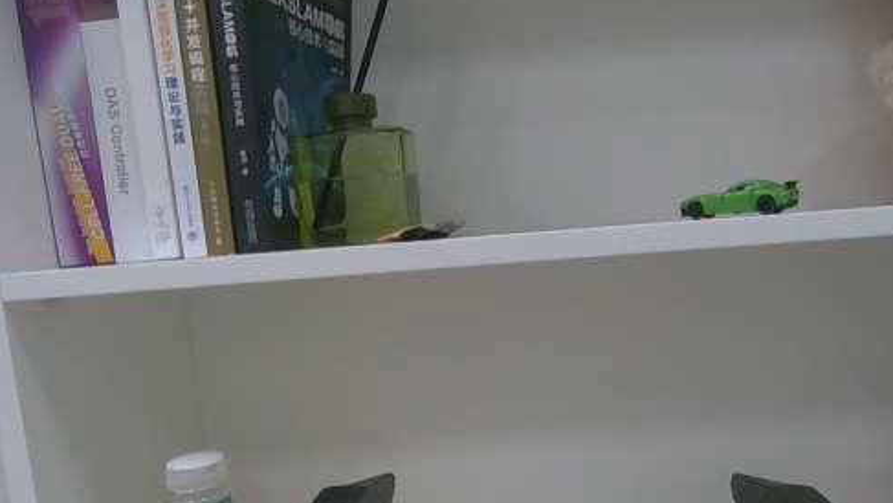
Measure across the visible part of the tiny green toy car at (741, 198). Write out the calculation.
Real span ~ 7.9 cm
Edges: (684, 202), (801, 194)
Apparent span = sqrt((801 - 684)**2 + (202 - 194)**2) = 117 px
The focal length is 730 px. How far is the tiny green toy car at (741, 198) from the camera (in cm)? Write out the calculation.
Depth = focal length * real span / apparent span = 730 * 7.9 / 117 = 49.3 cm
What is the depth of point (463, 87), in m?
0.674
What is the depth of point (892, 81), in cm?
55.2
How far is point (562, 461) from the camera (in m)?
0.721
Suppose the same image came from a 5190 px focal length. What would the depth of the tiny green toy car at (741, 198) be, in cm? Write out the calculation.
Depth = focal length * real span / apparent span = 5190 * 7.9 / 117 = 350.4 cm
